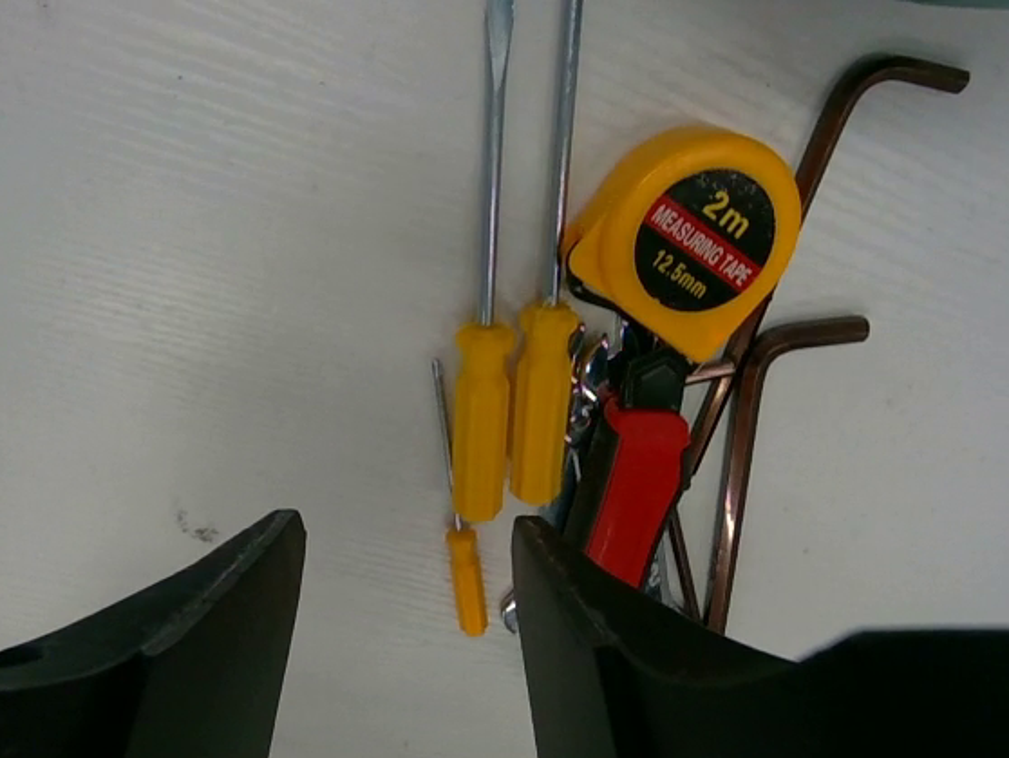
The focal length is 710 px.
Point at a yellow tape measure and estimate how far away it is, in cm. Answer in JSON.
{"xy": [684, 239], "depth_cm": 19.1}
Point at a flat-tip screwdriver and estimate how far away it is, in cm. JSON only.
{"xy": [483, 339], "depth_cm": 21.2}
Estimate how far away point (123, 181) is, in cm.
19.4
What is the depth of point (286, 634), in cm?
13.8
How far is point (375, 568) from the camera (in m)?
0.270
